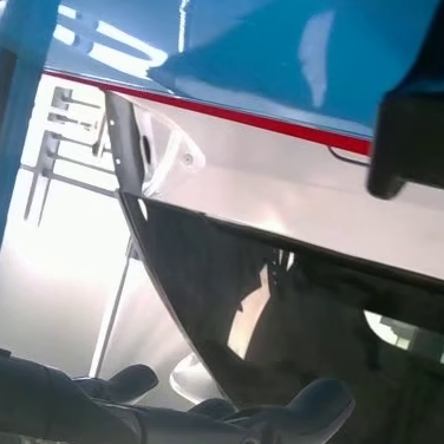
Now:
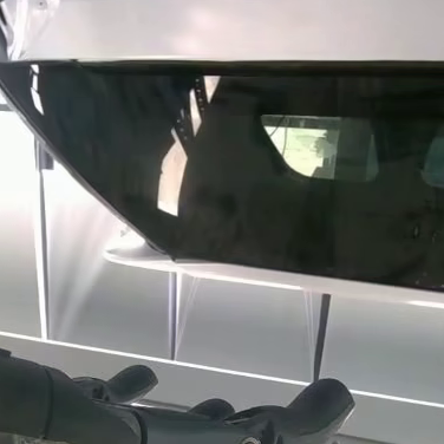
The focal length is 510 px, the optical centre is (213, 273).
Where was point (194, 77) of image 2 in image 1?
[312, 257]
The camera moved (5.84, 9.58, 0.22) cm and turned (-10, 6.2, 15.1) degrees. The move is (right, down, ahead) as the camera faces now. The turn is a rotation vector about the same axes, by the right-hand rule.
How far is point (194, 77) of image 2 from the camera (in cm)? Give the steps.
In image 1: (312, 257)
Lens distortion: small
With the camera's turn undone = (312, 257) rotated by (10, -6.2, -15.1) degrees = (239, 150)
Parallax in y = 150 − 77 = 73 px
Pixels from centre = 150 − 273 = -123 px
Depth = (focal length × move down − pixels from centre × move ahead) / parallax = (510 × 9.58 − (-123) × 0.22) / 73 = (4885.8 − (-27.06)) / 73 = 4912.86 / 73 = 67.3 cm
